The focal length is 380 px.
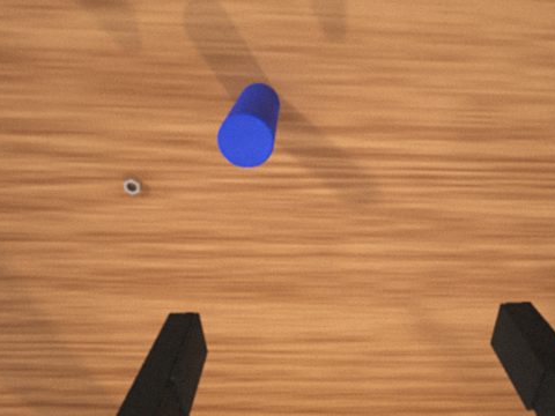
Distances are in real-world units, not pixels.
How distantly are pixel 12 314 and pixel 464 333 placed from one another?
0.364 m

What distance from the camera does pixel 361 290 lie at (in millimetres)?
289

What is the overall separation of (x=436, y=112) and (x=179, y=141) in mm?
159

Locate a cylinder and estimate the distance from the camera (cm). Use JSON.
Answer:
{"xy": [250, 127], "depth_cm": 15.8}

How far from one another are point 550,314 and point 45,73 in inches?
15.69

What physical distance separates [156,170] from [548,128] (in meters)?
0.250

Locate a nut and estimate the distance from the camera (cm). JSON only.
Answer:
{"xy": [130, 187], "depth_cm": 25.3}

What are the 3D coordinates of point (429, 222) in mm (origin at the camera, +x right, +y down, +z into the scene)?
(108, 10, 258)

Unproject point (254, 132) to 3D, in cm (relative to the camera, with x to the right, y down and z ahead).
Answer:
(-0.9, -3.2, 15.9)

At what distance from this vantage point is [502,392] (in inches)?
13.40

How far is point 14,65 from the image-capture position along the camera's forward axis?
223 millimetres

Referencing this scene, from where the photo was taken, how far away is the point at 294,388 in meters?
0.345

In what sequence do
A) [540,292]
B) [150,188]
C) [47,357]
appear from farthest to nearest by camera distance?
[47,357]
[540,292]
[150,188]

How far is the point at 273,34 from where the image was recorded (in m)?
0.207

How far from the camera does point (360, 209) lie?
0.256 meters

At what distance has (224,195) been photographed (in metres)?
0.255

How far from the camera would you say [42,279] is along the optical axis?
29.4cm

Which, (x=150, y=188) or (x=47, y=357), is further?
(x=47, y=357)
